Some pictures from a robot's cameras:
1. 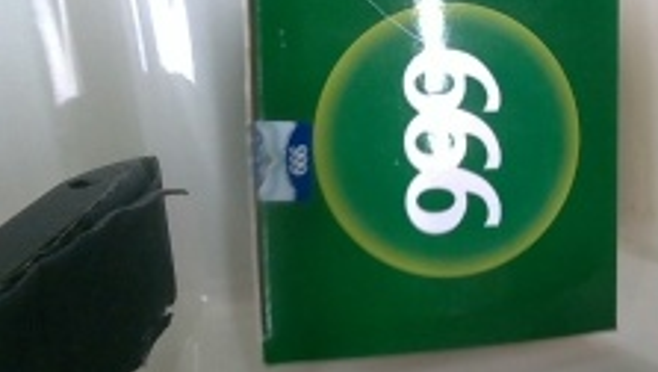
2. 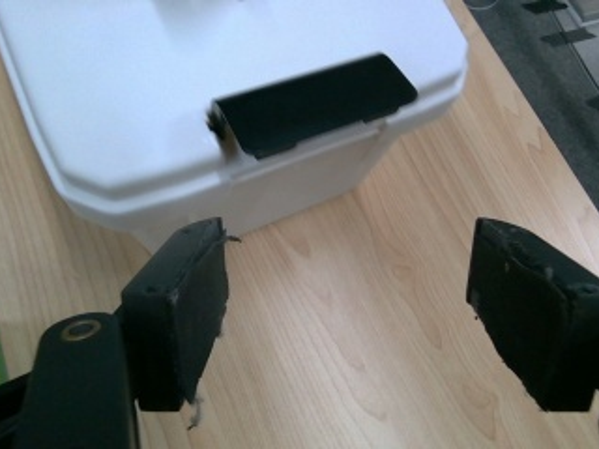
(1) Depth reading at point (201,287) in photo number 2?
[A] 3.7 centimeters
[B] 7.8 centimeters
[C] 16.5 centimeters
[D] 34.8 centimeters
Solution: [B]
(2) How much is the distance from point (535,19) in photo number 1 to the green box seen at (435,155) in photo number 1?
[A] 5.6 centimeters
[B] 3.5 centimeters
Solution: [B]
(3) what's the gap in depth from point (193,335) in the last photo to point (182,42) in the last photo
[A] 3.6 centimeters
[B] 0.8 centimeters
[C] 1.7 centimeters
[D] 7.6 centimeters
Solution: [D]
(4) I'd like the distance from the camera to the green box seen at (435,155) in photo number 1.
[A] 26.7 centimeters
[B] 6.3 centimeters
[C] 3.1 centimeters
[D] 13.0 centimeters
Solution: [D]
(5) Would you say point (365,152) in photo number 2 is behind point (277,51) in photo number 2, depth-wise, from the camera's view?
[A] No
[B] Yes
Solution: [B]
